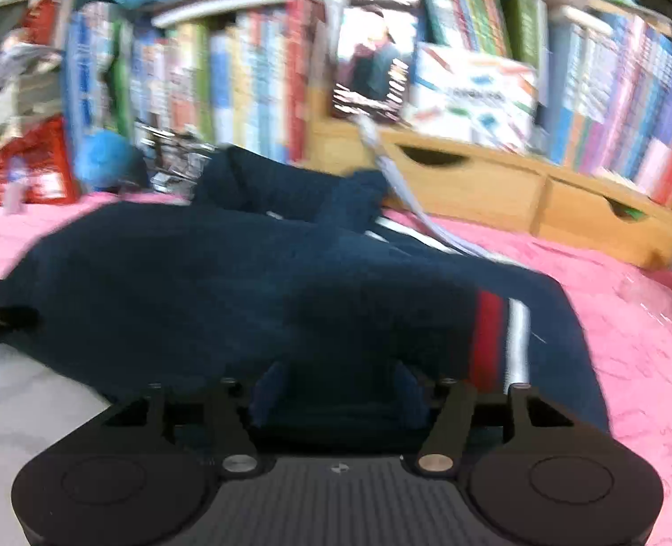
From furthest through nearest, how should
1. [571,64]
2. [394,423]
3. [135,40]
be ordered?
[135,40]
[571,64]
[394,423]

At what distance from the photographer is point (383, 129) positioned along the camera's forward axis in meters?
0.308

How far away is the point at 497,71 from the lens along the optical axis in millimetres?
247

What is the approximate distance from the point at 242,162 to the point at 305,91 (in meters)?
0.096

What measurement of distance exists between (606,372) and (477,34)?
352 mm

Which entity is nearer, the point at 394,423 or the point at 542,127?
the point at 394,423

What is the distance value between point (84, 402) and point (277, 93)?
1.119 ft

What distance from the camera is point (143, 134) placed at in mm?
364

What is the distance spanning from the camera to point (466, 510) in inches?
1.59

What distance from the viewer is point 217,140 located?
382 millimetres

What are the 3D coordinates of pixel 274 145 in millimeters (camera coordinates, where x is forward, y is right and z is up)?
(368, -72, 149)

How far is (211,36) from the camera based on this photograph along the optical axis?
0.307 meters

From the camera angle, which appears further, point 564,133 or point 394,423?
point 564,133

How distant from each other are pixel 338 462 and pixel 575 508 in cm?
4.5

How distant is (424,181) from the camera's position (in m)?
0.316

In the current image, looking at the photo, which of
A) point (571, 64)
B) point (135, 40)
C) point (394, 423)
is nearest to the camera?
point (394, 423)

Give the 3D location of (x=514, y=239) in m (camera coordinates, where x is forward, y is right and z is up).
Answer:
(0.306, 0.181, 0.036)

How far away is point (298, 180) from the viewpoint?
1.031 feet

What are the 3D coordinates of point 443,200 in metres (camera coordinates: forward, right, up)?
(0.321, 0.108, 0.074)

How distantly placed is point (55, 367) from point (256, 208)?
21.9cm

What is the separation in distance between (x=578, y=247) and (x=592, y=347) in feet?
0.518

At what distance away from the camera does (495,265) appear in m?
0.235
